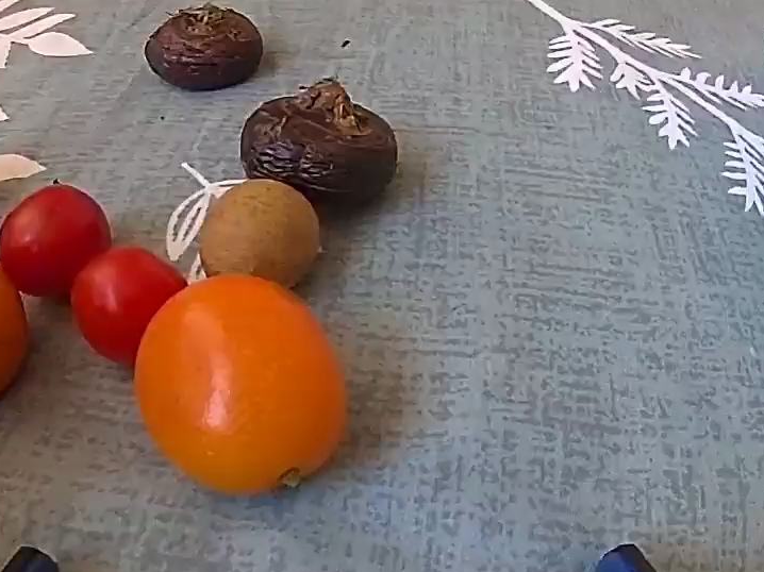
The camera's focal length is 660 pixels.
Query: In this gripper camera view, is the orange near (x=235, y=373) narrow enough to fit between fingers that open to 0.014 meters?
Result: no
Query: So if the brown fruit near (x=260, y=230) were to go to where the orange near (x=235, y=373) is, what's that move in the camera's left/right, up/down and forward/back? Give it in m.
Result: 0.001 meters left, 0.030 meters down, 0.031 meters back
